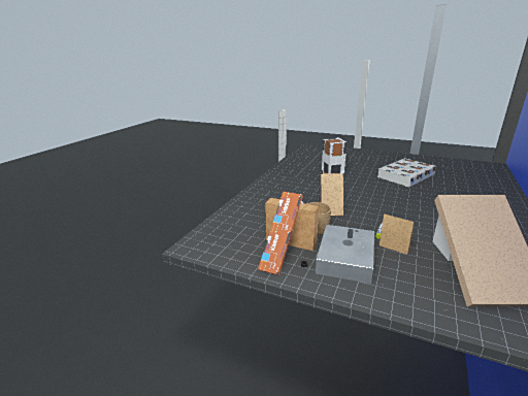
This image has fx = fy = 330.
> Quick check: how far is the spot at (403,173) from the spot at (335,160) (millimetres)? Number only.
263
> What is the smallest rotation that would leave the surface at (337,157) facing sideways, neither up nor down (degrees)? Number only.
0
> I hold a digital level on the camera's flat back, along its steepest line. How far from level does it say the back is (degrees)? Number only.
65
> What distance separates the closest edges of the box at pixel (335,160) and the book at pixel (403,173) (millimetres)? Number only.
144
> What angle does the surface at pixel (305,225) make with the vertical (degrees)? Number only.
0
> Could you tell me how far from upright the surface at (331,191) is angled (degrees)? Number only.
23
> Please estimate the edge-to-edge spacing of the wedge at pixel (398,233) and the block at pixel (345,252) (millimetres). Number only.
17
